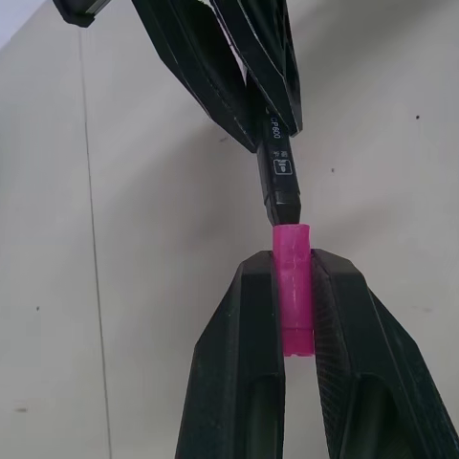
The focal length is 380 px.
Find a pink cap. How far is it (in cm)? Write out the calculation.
Pixel: (292, 244)
Edges: (291, 225), (295, 354)
Span in pixels = √((295 - 291)² + (354 - 225)²) = 129 px
Actual span ≈ 3.1 cm
Depth = focal length × actual span / span in pixels = 380 × 3.1 / 129 = 9.1 cm
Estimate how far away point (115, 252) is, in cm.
25.4
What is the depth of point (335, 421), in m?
0.07
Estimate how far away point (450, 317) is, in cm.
13.8
